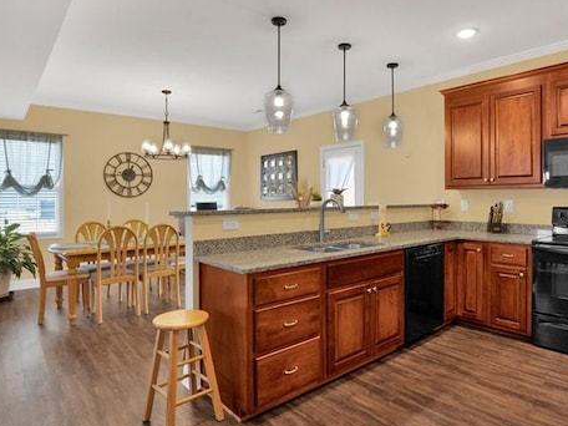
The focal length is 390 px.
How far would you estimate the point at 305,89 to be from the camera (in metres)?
4.98

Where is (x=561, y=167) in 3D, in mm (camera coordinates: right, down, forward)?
(2358, -385, 3050)

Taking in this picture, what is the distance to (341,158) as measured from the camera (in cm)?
574

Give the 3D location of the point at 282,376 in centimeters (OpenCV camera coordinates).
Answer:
(0, 97, 232)

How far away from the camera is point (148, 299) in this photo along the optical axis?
5095 mm

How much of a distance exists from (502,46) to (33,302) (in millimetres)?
6068

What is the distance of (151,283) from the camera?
609cm

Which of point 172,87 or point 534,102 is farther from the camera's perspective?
point 172,87

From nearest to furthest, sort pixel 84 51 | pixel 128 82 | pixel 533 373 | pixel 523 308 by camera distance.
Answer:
pixel 533 373 < pixel 523 308 < pixel 84 51 < pixel 128 82

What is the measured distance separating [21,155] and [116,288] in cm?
226

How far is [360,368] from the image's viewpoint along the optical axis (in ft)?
9.20

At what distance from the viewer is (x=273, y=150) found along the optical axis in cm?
710

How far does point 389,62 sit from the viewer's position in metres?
3.94

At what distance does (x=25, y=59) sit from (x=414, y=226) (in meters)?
3.88

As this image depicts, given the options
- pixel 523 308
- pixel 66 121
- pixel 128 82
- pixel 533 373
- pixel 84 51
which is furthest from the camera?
pixel 66 121

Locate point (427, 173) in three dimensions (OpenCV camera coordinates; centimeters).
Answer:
(173, -47, 445)

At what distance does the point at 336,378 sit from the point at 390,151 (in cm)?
315

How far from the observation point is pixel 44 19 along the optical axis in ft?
8.59

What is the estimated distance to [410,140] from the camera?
4.64 metres

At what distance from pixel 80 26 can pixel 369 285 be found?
308cm

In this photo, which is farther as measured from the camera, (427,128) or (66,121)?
(66,121)

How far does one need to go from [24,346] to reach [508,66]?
17.1 feet

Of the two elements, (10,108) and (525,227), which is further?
(10,108)
